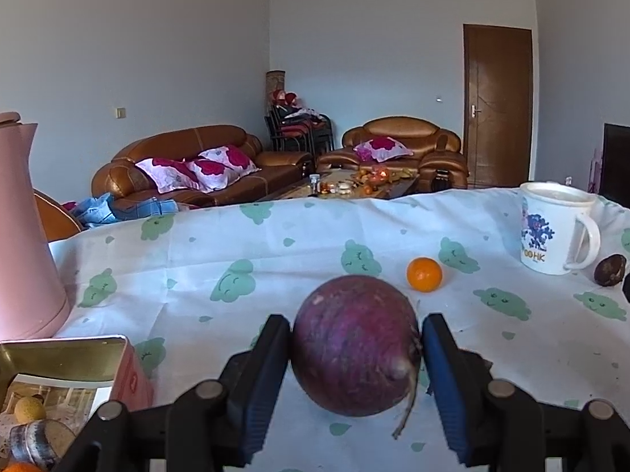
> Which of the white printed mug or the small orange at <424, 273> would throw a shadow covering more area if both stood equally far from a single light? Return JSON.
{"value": "the white printed mug"}
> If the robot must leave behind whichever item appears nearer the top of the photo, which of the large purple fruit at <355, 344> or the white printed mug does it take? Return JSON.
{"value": "the large purple fruit"}
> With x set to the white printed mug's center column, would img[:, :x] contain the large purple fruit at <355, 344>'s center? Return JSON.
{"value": "yes"}
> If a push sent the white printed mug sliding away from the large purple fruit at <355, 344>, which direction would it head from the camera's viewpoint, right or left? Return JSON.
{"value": "right"}
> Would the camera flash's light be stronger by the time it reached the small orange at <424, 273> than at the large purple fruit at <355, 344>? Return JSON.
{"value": "no"}
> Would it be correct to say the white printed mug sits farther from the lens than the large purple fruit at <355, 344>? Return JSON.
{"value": "yes"}
